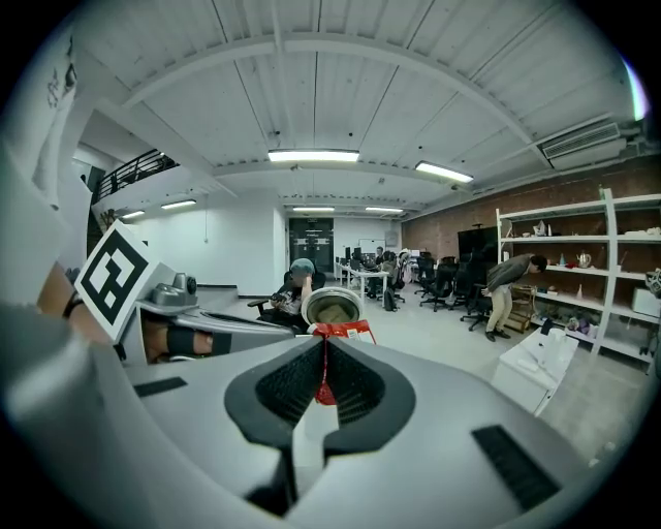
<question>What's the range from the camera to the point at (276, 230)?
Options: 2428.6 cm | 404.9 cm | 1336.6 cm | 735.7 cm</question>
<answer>404.9 cm</answer>
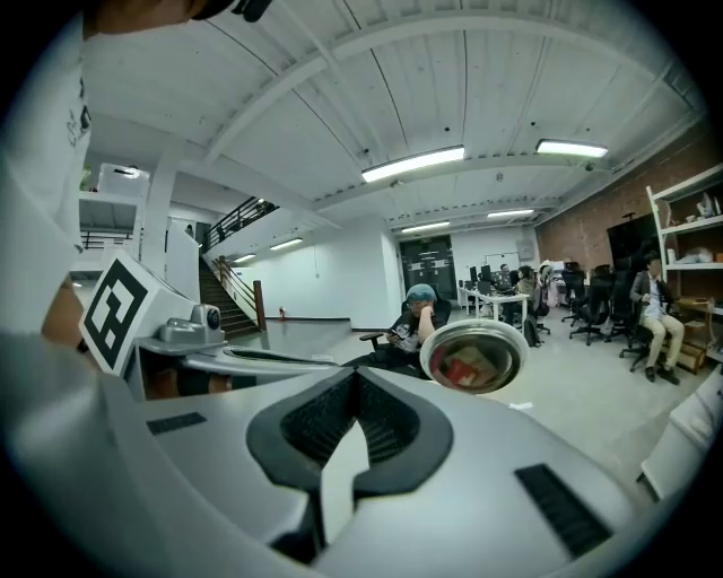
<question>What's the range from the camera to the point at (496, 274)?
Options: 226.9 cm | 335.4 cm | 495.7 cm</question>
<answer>226.9 cm</answer>
